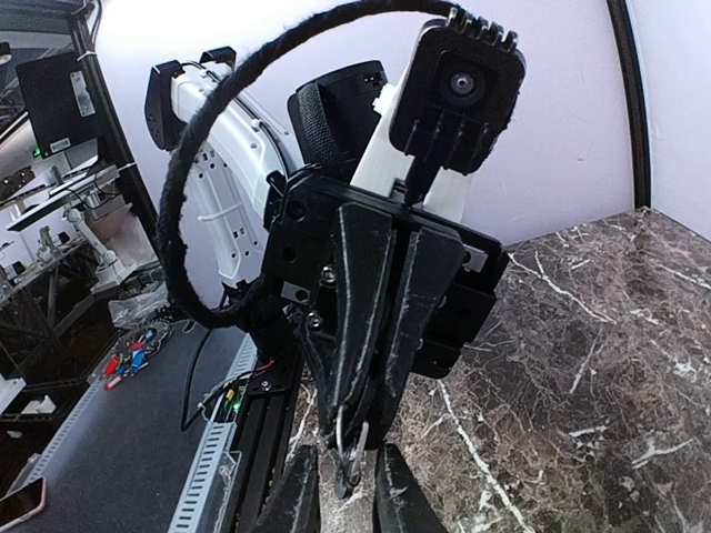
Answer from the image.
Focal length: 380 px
Question: Tell me the distance from the viewpoint to the point at (131, 291).
Options: 62.8 centimetres | 116.0 centimetres | 34.0 centimetres
Answer: 116.0 centimetres

Question: How far is the point at (356, 458) from the point at (611, 41)?
Options: 84.2 centimetres | 41.0 centimetres
Answer: 84.2 centimetres

Question: Find the distance between the point at (576, 99) and the camera.
Options: 139.0 centimetres | 58.8 centimetres | 213.9 centimetres | 90.4 centimetres
Answer: 58.8 centimetres

Question: Distance from the point at (131, 291) to the point at (576, 99)?
Options: 136.3 centimetres | 272.7 centimetres
Answer: 136.3 centimetres

